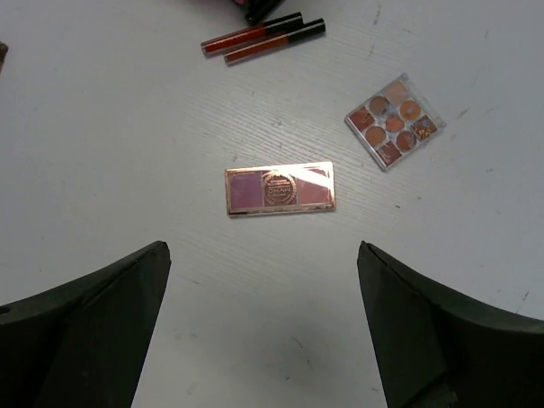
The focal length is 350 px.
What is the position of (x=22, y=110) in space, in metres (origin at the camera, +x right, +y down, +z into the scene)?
(-0.268, -0.101, 0.382)

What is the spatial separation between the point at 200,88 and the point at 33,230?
231 mm

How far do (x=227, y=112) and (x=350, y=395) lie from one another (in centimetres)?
30.1

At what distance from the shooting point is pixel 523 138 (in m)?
0.33

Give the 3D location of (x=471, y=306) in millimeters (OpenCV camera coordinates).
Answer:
(47, 24, 81)

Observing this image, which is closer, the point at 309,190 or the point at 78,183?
the point at 309,190

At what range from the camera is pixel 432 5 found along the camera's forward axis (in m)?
0.34

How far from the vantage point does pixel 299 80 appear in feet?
1.16

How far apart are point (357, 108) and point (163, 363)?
1.041 feet

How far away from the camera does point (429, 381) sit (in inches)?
3.16

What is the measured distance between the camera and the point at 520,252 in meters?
0.32

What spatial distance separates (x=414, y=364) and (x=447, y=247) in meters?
0.27

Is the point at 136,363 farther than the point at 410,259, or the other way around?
the point at 410,259

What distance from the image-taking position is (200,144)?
35.9cm

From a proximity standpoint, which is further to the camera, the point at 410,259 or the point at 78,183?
the point at 78,183

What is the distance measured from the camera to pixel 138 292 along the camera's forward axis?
0.382 ft

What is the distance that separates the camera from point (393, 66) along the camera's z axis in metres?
0.34
